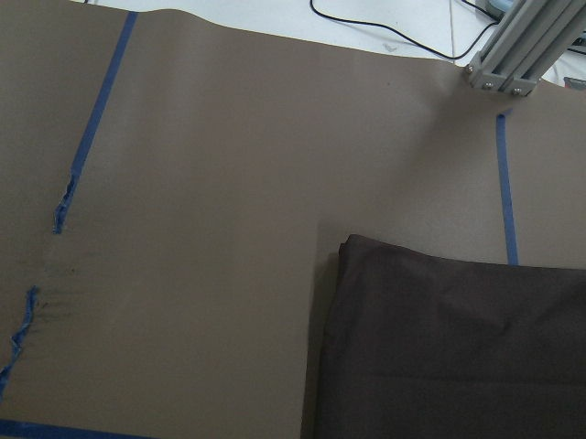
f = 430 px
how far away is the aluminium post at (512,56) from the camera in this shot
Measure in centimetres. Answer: 41.5 centimeters.
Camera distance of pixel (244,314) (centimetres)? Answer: 34.1 centimeters.
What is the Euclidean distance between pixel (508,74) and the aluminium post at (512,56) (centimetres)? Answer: 2.4 centimeters.
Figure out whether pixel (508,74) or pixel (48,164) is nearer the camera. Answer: Pixel (48,164).
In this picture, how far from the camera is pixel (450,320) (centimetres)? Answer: 35.8 centimeters.
